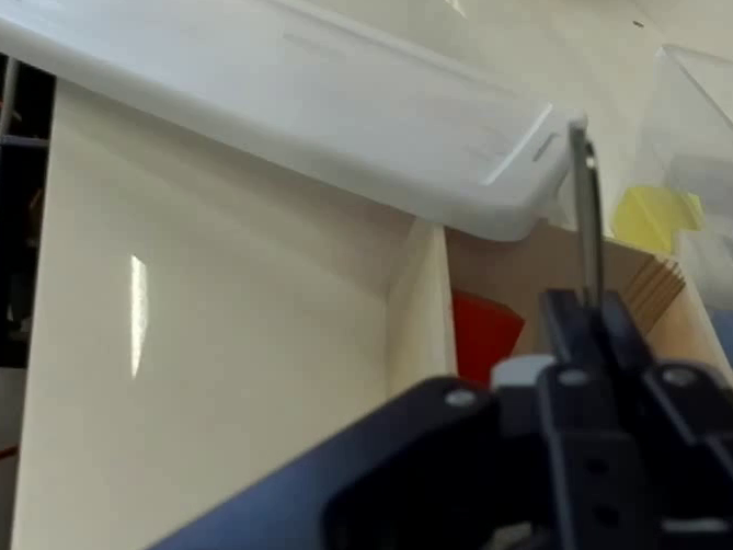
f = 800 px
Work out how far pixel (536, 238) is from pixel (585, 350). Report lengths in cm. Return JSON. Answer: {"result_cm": 23.2}
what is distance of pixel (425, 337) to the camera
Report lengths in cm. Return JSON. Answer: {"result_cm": 30.8}
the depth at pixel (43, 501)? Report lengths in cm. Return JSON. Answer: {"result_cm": 26.5}
